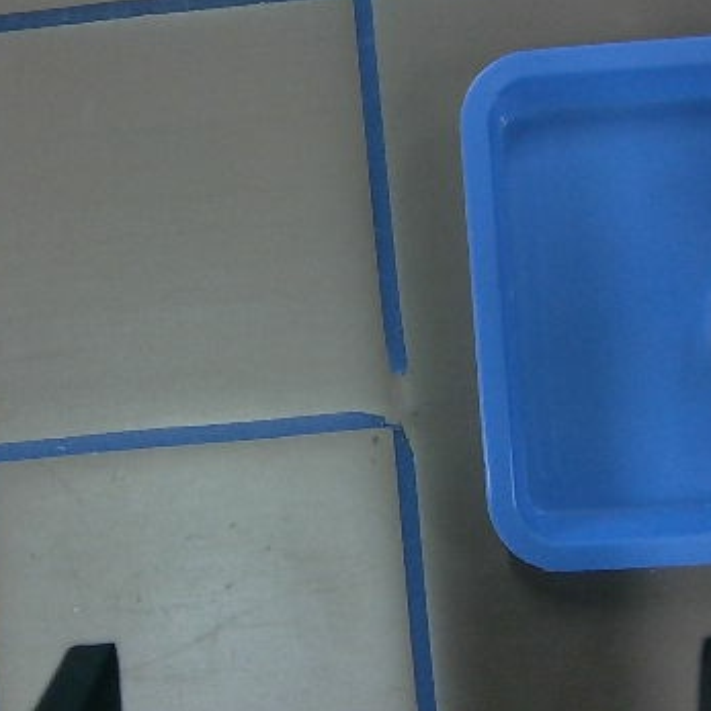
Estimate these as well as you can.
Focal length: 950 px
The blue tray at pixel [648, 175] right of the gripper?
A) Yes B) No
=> A) Yes
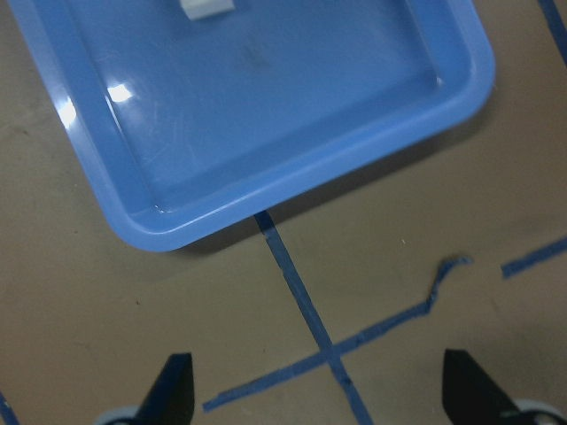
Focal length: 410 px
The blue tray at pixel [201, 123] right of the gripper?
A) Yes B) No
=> B) No
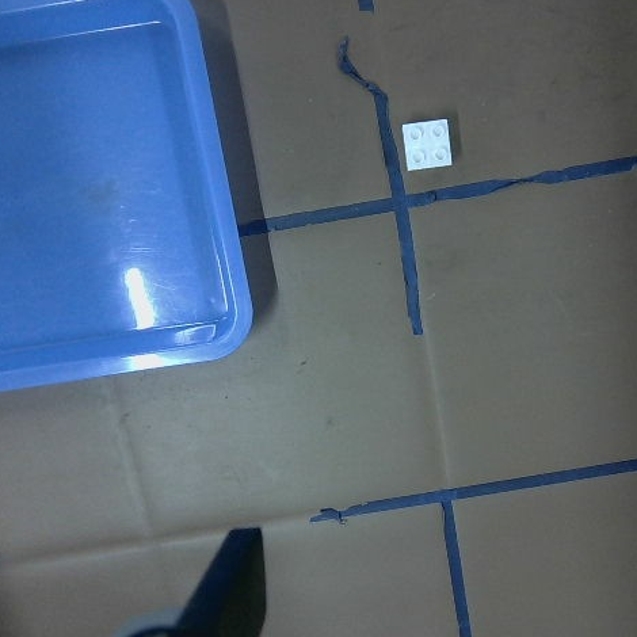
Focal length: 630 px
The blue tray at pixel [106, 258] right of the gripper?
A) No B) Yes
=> A) No
